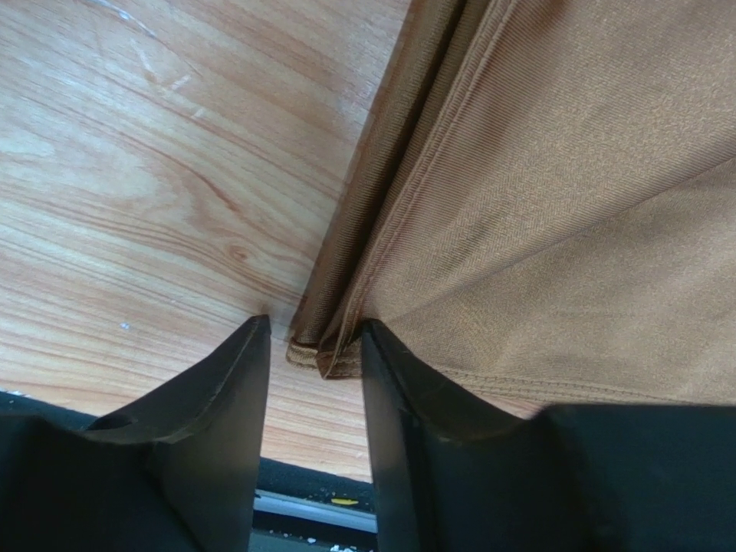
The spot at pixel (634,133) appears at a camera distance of 5.5 inches.
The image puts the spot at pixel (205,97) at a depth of 4.5 inches.
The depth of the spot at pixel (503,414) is 3.2 inches.
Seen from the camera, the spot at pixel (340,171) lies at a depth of 5.2 inches.
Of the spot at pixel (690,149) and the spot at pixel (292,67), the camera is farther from the spot at pixel (690,149).
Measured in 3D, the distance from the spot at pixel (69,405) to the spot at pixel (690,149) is 7.9 inches.
